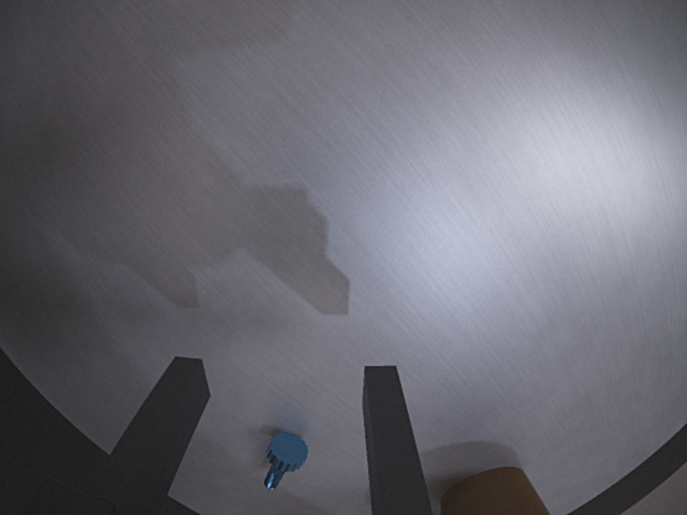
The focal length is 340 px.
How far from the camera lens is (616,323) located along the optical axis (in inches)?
5.01

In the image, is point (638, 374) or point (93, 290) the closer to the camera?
point (93, 290)

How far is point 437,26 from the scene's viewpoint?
0.087 m

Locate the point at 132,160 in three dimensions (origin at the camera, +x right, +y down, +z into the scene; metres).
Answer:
(-0.076, -0.035, 0.102)

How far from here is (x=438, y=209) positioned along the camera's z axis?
0.109 m

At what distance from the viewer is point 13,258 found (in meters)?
0.115

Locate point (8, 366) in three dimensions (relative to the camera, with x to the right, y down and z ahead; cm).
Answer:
(-52.3, 17.0, 31.5)

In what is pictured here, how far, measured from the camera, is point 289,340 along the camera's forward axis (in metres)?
0.127

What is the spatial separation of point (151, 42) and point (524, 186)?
141 millimetres

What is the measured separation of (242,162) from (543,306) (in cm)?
12.9

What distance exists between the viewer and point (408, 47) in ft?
0.294

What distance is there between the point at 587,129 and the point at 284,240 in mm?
120

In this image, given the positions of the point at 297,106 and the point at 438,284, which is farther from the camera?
the point at 438,284

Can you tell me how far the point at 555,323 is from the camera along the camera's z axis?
126mm

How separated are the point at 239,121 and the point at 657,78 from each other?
0.174 meters

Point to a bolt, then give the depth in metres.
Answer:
[284, 457], 0.133 metres

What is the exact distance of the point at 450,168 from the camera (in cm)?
10.4
